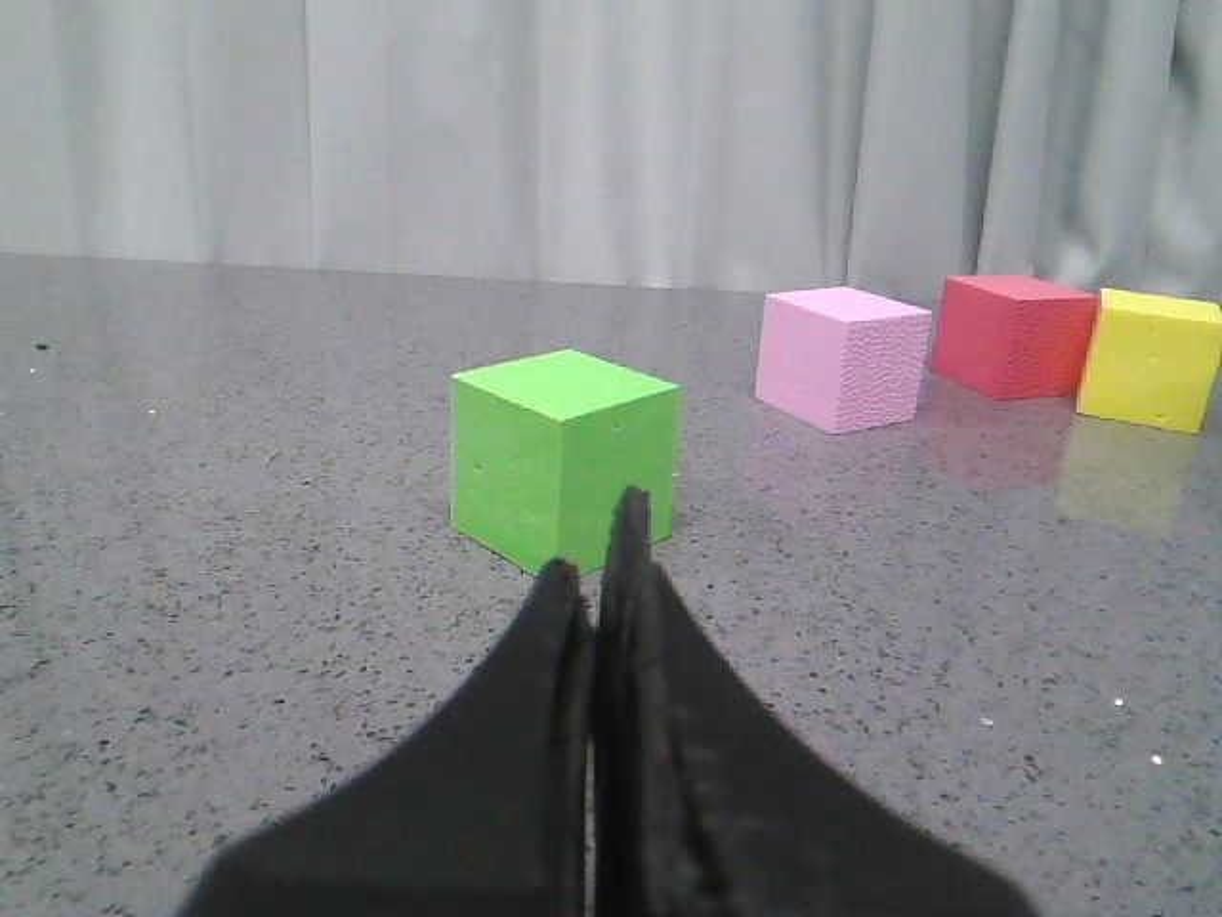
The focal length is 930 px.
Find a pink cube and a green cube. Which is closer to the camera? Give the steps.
Pink cube: pixel (842, 348), depth ≈ 46.5 cm
Green cube: pixel (562, 428), depth ≈ 30.4 cm
Depths: 30.4 < 46.5
Closer to the camera: green cube
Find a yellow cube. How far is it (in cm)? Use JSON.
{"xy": [1156, 344], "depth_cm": 50.5}
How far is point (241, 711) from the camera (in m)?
0.255
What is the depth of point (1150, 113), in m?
0.756
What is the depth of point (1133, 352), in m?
0.510
